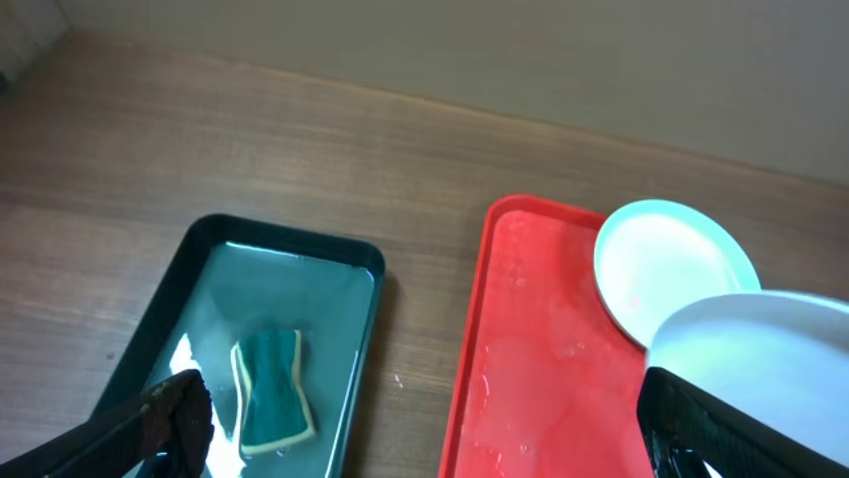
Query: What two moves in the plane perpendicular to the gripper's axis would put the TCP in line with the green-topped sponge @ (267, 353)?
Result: 13.0 cm left, 16.8 cm down.
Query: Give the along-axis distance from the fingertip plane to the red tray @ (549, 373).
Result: About 23.7 cm.
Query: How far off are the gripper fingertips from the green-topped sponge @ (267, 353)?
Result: About 29.5 cm.
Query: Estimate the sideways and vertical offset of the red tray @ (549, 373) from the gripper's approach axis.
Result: 11.8 cm right, 21.9 cm down.
